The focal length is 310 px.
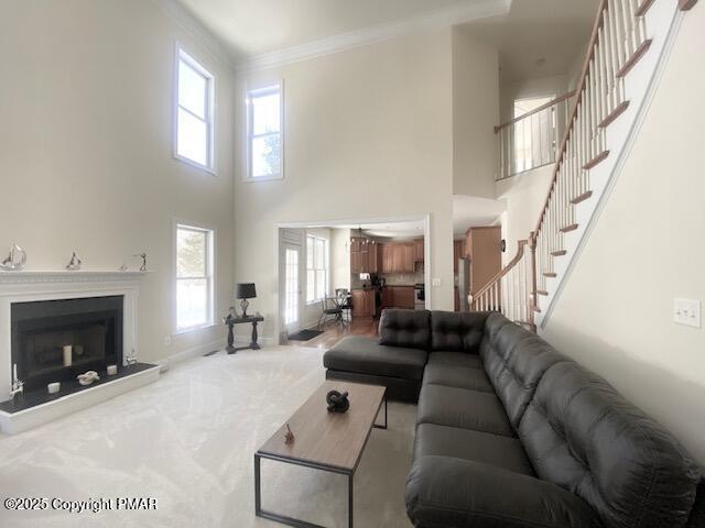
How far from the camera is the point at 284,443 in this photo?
5.72 feet

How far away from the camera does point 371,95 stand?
515 centimetres

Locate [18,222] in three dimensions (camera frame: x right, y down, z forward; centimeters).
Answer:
(-313, -39, 291)

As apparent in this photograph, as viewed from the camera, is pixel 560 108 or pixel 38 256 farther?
pixel 560 108

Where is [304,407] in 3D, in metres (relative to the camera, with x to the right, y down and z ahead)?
(-0.34, 1.02, 2.20)

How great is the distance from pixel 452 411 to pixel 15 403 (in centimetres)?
370

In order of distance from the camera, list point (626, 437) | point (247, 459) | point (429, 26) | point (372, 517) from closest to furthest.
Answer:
point (626, 437) → point (372, 517) → point (247, 459) → point (429, 26)

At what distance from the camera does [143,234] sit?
411cm

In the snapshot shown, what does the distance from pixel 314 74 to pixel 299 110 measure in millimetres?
675

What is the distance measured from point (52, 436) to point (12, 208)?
2.07 metres

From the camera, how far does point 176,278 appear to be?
4.63m

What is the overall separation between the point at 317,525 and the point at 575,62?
25.0ft

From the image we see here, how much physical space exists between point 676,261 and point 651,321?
1.28 feet

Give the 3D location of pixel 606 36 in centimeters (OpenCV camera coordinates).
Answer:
(183, -164, 224)

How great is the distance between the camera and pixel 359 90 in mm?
5219

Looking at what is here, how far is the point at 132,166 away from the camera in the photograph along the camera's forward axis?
3977 mm

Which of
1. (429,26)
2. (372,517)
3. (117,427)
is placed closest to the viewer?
(372,517)

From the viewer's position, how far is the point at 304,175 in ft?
17.9

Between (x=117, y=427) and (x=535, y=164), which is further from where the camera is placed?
(x=535, y=164)

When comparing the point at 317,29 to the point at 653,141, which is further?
the point at 317,29

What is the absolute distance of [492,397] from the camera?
2.28 meters

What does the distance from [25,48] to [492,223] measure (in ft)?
23.4

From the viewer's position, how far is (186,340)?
474 centimetres
